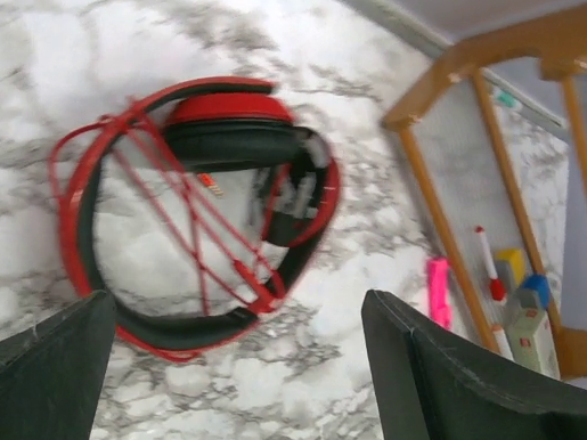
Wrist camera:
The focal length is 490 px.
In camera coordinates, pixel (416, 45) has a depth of 55.7 centimetres.
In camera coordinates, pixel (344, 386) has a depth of 46.7 centimetres.
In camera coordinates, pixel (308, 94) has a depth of 43.6 centimetres.
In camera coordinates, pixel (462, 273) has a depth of 57.2 centimetres.
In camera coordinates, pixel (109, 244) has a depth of 31.1 centimetres.
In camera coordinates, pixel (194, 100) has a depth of 29.5 centimetres.
